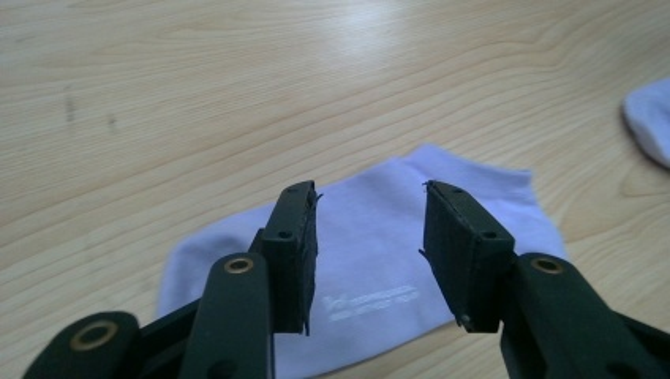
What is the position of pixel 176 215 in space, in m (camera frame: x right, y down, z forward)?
(-0.079, 0.013, 0.169)

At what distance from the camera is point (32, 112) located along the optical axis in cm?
19.4

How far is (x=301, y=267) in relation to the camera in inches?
2.98

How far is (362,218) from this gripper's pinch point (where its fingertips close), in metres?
0.057

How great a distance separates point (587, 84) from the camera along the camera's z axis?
0.231 metres

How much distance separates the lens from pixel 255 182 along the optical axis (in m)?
0.181

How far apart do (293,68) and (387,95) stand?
0.064 metres

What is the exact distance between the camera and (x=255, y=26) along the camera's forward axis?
24.1 cm

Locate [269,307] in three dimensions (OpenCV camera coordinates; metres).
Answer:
(-0.012, 0.021, 0.061)

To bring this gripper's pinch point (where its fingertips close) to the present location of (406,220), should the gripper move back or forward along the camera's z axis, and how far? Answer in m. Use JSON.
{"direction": "forward", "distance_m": 0.054}

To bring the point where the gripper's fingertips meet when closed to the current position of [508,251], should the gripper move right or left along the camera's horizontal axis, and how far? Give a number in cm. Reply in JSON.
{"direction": "right", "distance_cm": 2.6}

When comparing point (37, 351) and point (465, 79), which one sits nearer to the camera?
point (37, 351)

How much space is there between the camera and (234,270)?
0.069 metres

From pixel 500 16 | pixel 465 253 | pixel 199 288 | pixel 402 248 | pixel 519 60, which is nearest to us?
pixel 465 253

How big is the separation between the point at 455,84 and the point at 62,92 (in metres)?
0.242

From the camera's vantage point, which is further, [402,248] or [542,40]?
[542,40]

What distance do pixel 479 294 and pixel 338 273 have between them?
87mm

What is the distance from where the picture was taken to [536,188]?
189 mm

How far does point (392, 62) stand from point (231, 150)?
123mm

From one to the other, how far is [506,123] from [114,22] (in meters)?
0.269

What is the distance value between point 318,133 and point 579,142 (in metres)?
0.158

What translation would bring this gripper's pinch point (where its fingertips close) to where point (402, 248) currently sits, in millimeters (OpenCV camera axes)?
(22, 26, 50)

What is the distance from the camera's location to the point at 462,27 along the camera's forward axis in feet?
0.831

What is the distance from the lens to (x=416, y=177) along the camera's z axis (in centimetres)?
17.4

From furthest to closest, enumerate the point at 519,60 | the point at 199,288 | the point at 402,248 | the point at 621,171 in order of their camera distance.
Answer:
1. the point at 519,60
2. the point at 621,171
3. the point at 402,248
4. the point at 199,288

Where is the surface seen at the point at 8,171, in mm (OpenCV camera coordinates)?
(-168, -10, 175)
